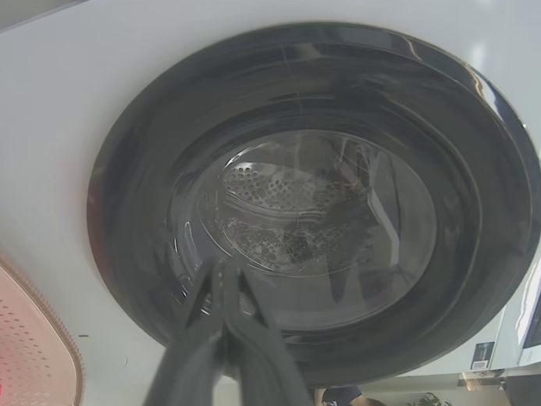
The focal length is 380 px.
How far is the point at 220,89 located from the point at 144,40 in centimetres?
8.3

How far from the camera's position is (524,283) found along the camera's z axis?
1.593 feet

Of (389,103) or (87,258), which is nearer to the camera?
(389,103)

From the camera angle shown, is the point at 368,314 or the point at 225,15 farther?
the point at 368,314

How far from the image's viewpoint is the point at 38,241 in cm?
48.9

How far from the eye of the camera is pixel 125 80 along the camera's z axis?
1.191 feet

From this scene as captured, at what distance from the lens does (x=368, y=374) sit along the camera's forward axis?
0.509 metres

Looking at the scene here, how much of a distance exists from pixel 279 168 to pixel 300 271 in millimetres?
157

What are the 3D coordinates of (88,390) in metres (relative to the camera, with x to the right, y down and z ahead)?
(-0.363, 0.376, 0.698)

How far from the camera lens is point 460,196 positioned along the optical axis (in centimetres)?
39.0

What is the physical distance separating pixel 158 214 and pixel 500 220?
0.351 m

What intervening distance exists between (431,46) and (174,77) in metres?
0.212

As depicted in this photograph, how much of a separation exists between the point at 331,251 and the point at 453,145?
0.197 m

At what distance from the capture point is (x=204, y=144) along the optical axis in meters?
0.379

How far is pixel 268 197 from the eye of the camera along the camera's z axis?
45.9 cm

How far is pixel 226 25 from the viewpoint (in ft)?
1.102

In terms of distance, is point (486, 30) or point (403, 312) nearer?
point (486, 30)

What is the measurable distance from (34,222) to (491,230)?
53.2 centimetres

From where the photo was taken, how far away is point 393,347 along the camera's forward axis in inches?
19.60

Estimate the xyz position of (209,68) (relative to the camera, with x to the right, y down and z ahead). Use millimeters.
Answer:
(-51, -113, 330)

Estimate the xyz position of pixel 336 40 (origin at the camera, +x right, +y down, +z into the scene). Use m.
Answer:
(0.052, -0.127, 0.320)
